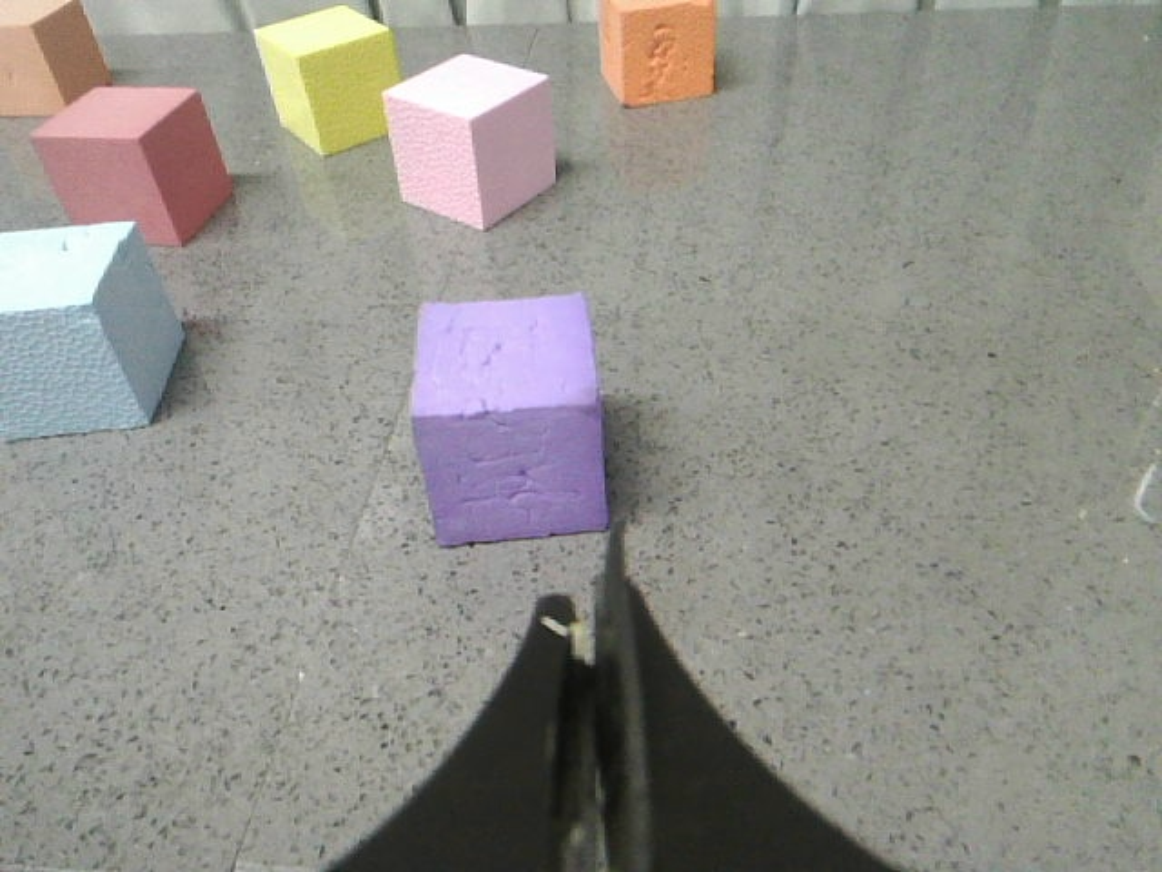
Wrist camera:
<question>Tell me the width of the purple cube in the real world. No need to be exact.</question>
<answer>About 57 mm, judging by the image.</answer>
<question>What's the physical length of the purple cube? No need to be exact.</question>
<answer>Estimated 81 mm.</answer>
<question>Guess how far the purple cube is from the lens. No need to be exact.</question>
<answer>About 271 mm from the camera.</answer>
